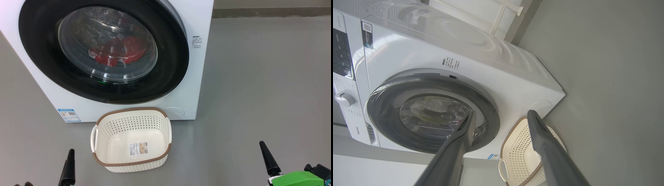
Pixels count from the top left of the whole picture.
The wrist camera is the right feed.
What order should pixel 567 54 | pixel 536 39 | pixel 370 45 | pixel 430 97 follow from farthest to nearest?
pixel 536 39 > pixel 567 54 > pixel 430 97 > pixel 370 45

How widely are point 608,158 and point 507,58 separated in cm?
42.6

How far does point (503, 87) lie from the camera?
1.420 ft

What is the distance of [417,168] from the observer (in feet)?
4.67

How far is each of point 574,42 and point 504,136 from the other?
52.1cm

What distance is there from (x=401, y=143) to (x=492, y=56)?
51.3 cm

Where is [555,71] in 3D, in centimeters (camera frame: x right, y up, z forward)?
(26.2, 9.8, 59.9)

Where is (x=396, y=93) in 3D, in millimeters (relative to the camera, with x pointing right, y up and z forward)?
(-295, -2, 365)

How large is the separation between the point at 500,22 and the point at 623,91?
96.3 centimetres

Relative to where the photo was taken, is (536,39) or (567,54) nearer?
(567,54)

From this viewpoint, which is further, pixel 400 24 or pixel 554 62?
pixel 554 62

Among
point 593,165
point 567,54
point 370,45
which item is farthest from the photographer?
point 567,54

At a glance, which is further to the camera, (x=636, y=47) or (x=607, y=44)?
(x=607, y=44)

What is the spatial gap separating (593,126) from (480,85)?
370mm

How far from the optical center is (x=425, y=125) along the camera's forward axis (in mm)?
565

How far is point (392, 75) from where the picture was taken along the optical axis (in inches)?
14.10

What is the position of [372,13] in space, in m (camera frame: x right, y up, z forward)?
(-0.329, 0.209, 0.313)

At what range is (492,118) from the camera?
0.46 meters

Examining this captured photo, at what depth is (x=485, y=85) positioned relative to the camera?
0.42m

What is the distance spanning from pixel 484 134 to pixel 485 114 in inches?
4.82

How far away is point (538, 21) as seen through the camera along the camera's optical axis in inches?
33.47

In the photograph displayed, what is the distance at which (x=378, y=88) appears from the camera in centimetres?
34.2

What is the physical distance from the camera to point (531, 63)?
0.58 meters
